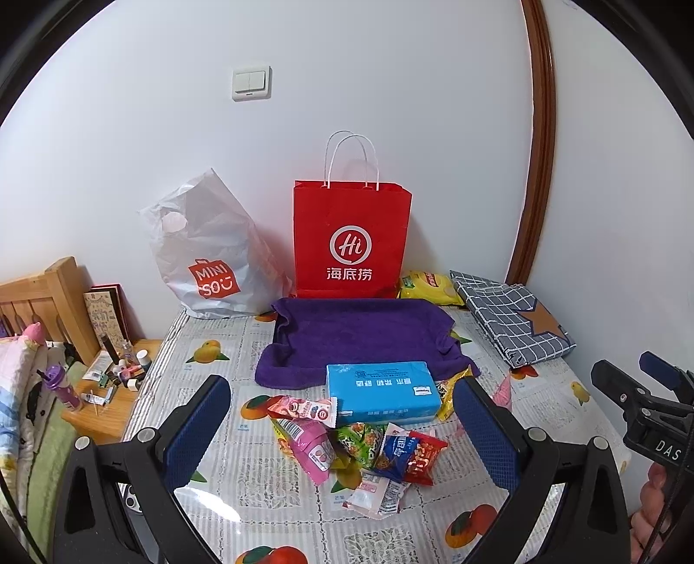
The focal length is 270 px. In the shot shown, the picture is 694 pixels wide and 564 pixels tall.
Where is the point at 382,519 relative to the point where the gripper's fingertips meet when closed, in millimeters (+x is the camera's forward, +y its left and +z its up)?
(101, -47, -219)

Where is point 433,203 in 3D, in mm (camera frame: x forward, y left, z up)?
(628, -234, 252)

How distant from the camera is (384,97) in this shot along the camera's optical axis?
0.48 meters

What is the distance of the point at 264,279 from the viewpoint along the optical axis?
525 mm

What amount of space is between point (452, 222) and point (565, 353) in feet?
1.51

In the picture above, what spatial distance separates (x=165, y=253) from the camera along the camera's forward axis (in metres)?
0.42

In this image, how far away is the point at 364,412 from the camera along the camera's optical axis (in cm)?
32.0

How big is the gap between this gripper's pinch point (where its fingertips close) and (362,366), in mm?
257

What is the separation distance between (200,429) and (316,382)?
340mm

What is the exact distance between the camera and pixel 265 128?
1.591 ft

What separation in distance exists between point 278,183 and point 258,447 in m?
0.53

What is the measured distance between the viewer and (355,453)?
29.4 centimetres

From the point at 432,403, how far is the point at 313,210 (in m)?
0.39

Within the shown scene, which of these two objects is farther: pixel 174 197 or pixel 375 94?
pixel 375 94

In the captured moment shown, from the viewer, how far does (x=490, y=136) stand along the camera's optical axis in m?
0.54

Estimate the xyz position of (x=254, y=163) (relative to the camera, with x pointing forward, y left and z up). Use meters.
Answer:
(0.524, 0.200, 0.313)

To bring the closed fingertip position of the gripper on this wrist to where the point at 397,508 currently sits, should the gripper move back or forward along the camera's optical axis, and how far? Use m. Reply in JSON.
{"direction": "forward", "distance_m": 0.098}

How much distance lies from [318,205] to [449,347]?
0.36m

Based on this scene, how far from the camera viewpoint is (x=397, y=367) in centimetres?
37.7

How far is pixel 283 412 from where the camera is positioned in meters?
0.35

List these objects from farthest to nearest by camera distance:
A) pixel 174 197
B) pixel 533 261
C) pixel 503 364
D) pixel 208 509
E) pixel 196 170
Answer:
pixel 533 261, pixel 196 170, pixel 503 364, pixel 174 197, pixel 208 509

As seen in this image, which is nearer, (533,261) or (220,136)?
(220,136)

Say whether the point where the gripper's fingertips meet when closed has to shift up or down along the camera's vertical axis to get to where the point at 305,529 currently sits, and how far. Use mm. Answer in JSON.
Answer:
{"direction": "down", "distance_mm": 223}

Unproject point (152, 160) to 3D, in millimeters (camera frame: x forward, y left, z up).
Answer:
(464, 469, 347)

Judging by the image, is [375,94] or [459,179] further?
[459,179]

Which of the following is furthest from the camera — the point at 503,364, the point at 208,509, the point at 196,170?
the point at 196,170

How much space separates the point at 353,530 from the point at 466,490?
154 millimetres
